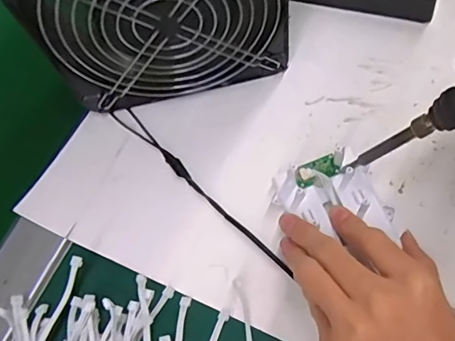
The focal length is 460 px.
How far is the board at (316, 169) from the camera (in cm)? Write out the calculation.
Edge pixels: (295, 181), (339, 163)
Real size ≈ 3.2 cm
Size in the image = √((339 − 295)² + (181 − 163)²) = 48 px
Depth = focal length × real size ÷ size in the image = 460 × 3.2 ÷ 48 = 30.7 cm
